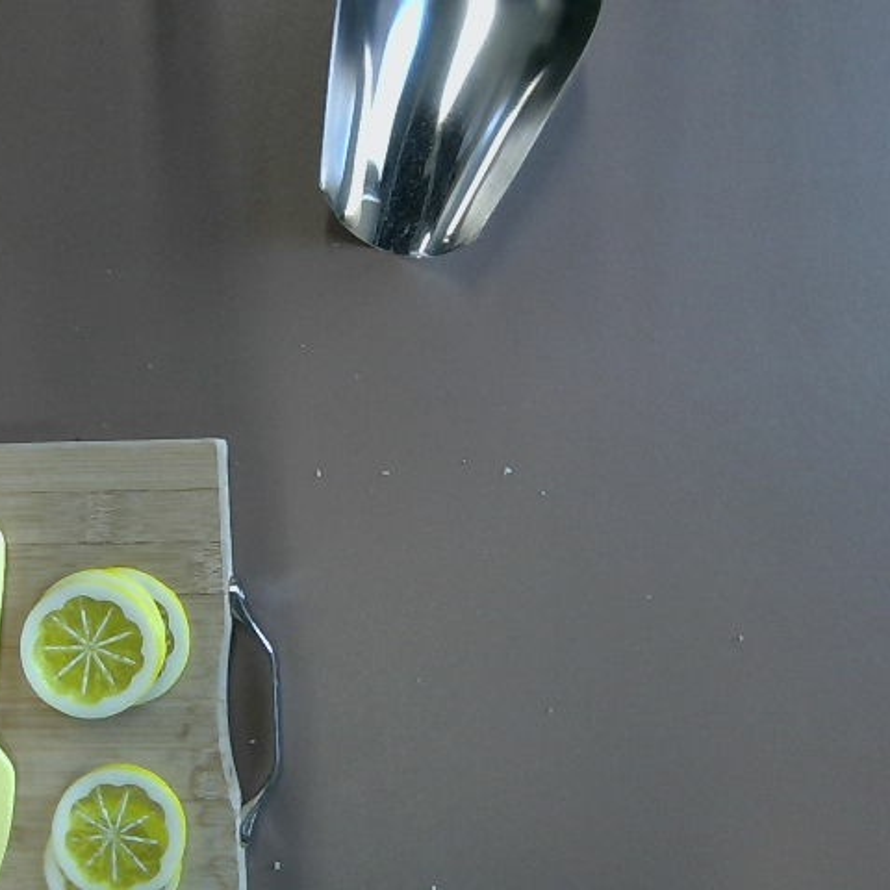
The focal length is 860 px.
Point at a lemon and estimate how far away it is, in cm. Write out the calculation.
Location: (119, 829)
Edge pixels: (52, 826), (186, 826)
Apparent size = 186 - 52 = 134 px
Real size ≈ 5.7 cm
Distance = focal length * real size / apparent size = 860 * 5.7 / 134 = 36.6 cm
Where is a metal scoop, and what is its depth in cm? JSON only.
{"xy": [445, 88], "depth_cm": 33.7}
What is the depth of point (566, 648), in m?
0.373
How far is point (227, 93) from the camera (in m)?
0.366
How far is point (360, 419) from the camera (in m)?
0.371
